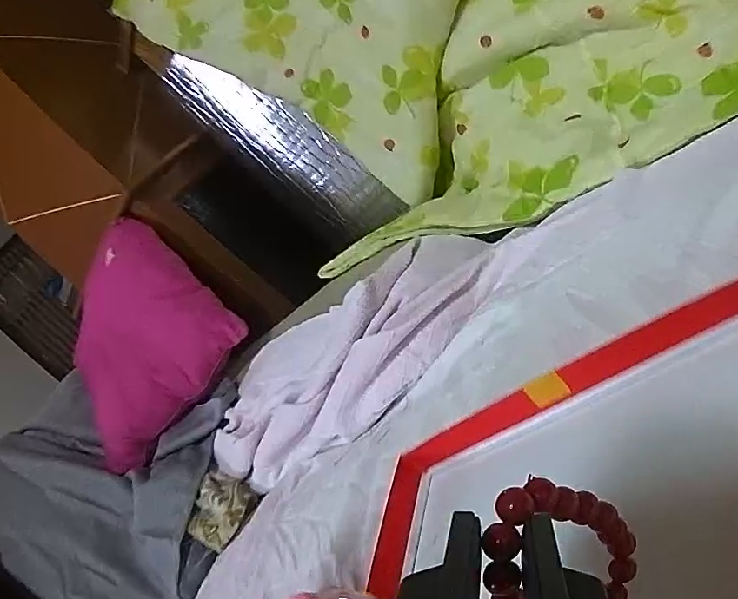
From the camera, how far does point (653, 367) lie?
0.26 metres

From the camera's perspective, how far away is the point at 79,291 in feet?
3.69

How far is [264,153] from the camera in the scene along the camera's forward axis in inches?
41.42

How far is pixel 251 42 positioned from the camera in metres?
0.85

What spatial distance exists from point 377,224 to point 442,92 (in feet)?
1.18

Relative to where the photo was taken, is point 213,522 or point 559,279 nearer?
point 559,279

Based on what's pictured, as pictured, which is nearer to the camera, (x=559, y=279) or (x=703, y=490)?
(x=703, y=490)

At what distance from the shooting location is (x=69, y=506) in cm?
79.3

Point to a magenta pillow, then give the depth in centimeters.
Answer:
[147, 341], 85.1 centimeters

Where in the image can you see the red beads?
(599,523)

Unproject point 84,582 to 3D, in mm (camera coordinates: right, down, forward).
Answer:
(-495, 418, 697)

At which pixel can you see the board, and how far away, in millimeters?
(573, 376), 290 millimeters

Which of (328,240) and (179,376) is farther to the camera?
(328,240)

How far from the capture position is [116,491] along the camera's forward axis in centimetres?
79.9

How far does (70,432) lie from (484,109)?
0.95 metres

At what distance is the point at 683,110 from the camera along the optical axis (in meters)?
0.45

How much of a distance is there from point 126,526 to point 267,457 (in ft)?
1.08

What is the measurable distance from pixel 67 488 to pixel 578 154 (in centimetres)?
95.4

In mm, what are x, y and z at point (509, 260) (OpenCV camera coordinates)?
(142, -42, 535)

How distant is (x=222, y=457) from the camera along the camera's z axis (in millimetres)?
750
